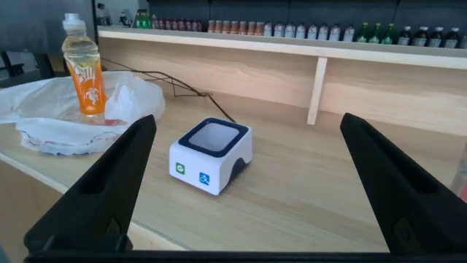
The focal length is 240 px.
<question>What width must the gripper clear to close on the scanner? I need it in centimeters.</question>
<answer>11</answer>
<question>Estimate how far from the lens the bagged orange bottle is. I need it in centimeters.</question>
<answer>51</answer>
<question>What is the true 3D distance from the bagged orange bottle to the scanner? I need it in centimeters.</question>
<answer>39</answer>
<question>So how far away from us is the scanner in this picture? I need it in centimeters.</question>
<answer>33</answer>
